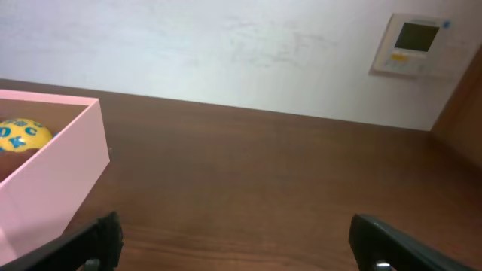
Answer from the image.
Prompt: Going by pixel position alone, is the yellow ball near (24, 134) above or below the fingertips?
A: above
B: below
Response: A: above

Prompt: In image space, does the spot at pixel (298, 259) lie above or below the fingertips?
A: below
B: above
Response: A: below

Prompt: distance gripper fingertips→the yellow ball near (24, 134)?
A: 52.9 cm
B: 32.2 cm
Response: B: 32.2 cm

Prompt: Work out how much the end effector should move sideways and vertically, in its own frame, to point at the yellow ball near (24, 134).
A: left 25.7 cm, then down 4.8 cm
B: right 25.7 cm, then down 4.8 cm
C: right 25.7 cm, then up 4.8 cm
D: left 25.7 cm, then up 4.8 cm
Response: A: left 25.7 cm, then down 4.8 cm

